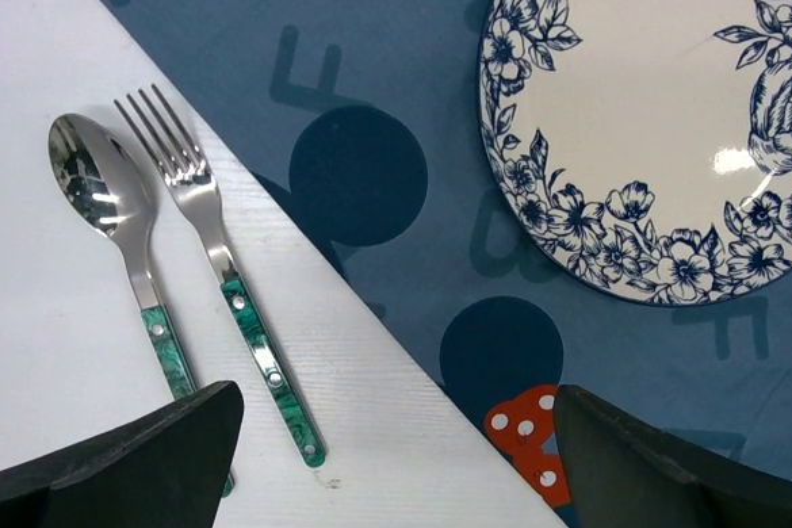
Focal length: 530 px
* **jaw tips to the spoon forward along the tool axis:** 13.3 cm
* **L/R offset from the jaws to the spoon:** left by 14.6 cm
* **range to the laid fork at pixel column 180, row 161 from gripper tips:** 19.7 cm
